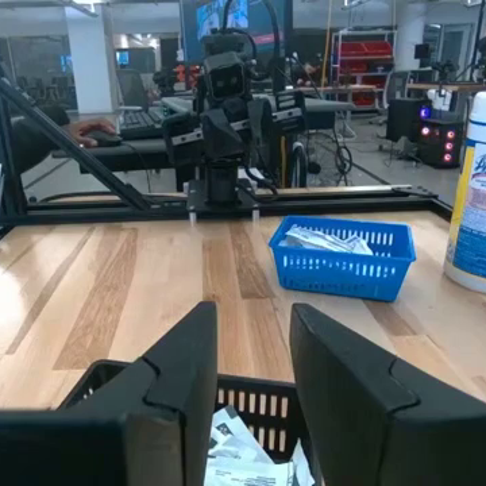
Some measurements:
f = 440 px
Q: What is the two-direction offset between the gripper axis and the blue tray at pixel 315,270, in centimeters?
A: right 9.6 cm; down 13.6 cm
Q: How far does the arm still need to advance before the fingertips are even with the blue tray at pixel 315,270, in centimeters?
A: roughly 34.1 cm
